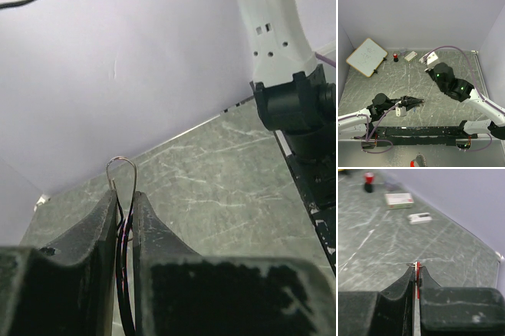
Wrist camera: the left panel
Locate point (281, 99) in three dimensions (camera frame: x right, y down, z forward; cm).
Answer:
(13.5, -8.2, 36.9)

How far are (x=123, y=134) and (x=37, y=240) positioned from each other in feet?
1.180

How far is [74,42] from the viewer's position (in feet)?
2.097

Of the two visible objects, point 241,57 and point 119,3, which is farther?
point 241,57

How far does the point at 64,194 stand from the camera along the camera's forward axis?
2.798 ft

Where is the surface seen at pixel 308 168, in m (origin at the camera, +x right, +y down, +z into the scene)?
(0.199, 0.000, 0.448)

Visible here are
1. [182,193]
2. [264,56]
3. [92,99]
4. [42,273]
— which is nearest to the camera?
[42,273]

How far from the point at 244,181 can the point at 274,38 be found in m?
0.237

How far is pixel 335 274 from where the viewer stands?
34.4 cm

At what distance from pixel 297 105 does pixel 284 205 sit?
14.8cm

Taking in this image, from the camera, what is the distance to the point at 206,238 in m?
0.471

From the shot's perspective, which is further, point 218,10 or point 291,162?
point 218,10

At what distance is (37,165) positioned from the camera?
0.878 m

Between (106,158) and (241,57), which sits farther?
(106,158)

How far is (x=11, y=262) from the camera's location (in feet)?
0.111

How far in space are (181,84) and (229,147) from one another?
0.689ft

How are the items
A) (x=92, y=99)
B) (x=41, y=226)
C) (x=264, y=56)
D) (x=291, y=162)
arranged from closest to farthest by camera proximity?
(x=264, y=56)
(x=291, y=162)
(x=92, y=99)
(x=41, y=226)

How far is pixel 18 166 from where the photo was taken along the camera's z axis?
0.885 m

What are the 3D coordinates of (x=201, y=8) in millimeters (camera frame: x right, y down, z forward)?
(66, -317, 598)

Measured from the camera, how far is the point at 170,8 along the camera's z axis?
0.597 meters

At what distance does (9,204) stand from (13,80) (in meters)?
0.363

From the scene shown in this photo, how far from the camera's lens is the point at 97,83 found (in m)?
0.703

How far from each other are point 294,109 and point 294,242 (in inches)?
6.49
